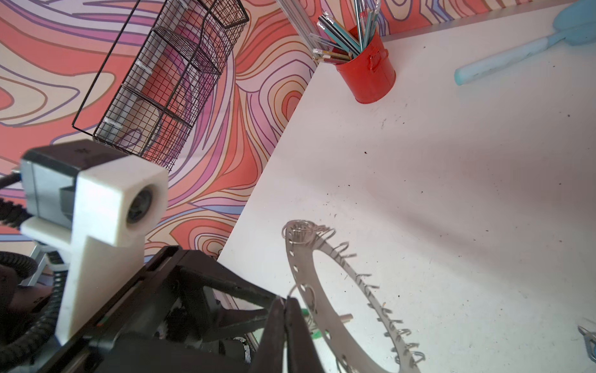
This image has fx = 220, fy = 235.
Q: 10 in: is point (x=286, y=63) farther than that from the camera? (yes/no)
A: Yes
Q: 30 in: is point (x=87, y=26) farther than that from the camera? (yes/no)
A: No
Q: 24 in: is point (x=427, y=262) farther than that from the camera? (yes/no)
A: No
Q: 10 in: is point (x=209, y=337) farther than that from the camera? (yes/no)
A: No
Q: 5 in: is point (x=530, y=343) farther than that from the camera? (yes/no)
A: Yes
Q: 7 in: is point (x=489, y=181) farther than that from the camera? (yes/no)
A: Yes
